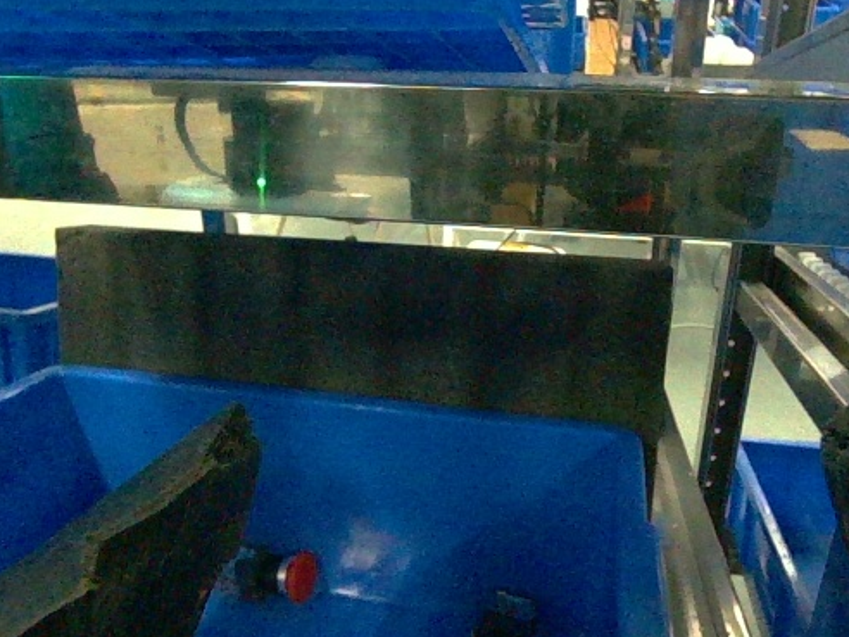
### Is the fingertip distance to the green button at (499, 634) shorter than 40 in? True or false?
True

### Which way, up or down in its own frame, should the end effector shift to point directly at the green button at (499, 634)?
Down

